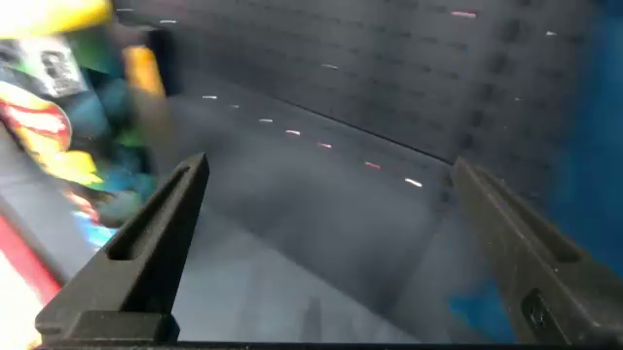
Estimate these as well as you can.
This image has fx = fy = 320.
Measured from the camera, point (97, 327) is 5.8 cm away.
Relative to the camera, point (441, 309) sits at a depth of 26.1 cm.
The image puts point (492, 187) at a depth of 10.0 cm.
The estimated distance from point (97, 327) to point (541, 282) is 9.4 cm.
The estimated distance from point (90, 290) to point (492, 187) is 11.1 cm.
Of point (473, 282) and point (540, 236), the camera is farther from point (473, 282).
